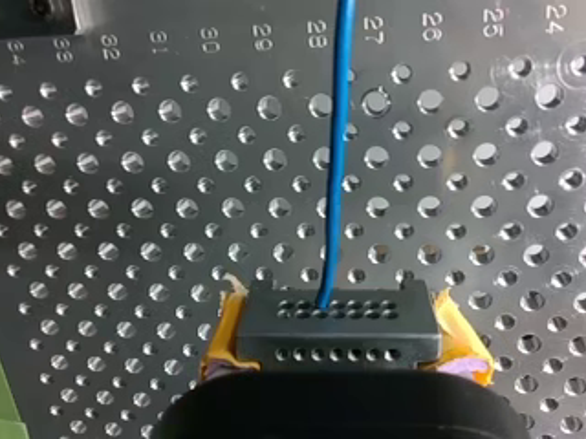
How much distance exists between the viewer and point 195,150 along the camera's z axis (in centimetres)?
22.4

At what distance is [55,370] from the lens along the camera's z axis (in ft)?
0.93

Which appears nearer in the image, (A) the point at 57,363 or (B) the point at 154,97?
(B) the point at 154,97

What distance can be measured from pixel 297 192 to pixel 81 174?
0.303ft

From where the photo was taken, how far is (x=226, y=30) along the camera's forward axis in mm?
204

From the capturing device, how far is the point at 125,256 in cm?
24.9

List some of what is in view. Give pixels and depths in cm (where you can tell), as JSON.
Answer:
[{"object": "blue cable", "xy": [336, 138]}, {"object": "perforated table", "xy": [531, 211], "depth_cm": 20.3}]

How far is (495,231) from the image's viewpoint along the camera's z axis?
20.8 cm

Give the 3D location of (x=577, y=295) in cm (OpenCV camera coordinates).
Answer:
(11.2, 3.0, 21.0)

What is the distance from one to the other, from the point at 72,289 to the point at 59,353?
39mm

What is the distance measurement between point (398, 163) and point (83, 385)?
0.636 feet

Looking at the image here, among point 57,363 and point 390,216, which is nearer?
point 390,216

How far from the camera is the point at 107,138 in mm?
233

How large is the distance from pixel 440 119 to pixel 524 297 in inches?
3.15

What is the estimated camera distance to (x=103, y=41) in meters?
0.22

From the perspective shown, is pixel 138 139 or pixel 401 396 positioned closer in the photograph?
pixel 401 396

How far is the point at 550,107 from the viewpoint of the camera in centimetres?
18.9

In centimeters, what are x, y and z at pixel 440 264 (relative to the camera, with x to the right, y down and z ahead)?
(5.9, 1.8, 21.8)
